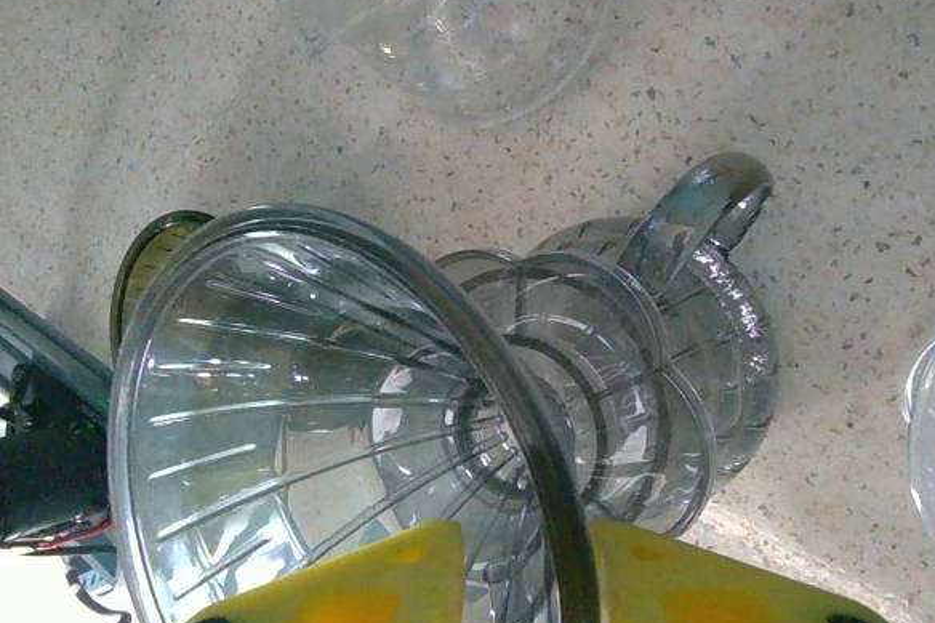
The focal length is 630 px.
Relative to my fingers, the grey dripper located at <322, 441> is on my left.
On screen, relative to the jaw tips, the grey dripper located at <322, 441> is higher.
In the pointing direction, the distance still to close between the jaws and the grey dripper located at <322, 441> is 4.8 cm.
